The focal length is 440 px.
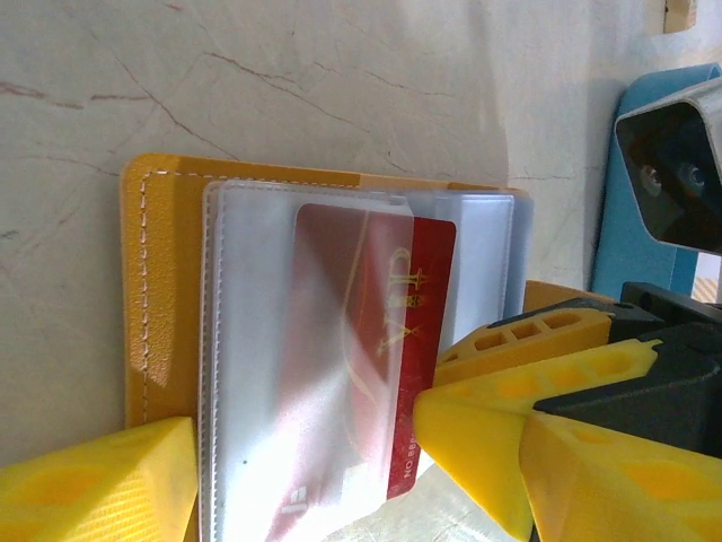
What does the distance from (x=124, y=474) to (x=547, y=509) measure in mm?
73

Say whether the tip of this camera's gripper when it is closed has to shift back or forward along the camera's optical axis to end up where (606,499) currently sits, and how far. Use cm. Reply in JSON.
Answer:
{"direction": "back", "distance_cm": 3.0}

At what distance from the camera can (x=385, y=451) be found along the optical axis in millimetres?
129

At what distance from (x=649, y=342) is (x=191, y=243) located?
0.113 metres

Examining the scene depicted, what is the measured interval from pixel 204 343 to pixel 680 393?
0.331 feet

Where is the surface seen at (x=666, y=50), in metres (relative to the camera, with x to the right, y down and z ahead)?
(0.241, -0.172, 0.339)

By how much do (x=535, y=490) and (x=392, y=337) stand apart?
0.050 meters

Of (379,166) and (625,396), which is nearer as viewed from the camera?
(625,396)

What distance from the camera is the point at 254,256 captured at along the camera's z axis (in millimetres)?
90

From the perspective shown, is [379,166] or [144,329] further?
[379,166]

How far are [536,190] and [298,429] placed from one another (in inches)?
6.33

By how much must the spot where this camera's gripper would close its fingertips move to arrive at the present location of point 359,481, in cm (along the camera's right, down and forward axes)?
(0.1, 2.4, 3.2)

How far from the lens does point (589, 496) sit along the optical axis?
0.067m

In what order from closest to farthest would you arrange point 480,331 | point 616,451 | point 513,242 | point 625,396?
point 616,451
point 625,396
point 480,331
point 513,242

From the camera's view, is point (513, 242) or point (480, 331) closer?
point (480, 331)

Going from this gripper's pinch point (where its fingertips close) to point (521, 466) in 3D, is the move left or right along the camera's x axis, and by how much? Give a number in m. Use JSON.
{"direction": "right", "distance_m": 0.034}

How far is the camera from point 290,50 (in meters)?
0.101

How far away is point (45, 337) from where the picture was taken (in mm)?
75

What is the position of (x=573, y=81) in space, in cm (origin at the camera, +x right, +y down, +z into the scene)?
(11.0, -9.5, 22.0)

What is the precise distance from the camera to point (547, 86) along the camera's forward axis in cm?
19.9

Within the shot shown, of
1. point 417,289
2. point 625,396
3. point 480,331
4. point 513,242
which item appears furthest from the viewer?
point 513,242

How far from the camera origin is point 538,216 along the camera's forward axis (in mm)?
214

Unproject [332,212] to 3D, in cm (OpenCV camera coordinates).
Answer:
(-0.5, -1.4, 10.1)

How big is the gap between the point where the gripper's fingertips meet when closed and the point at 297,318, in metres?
0.029

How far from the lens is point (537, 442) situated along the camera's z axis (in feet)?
0.278

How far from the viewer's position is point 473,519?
21.6 centimetres

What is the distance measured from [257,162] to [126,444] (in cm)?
6.2
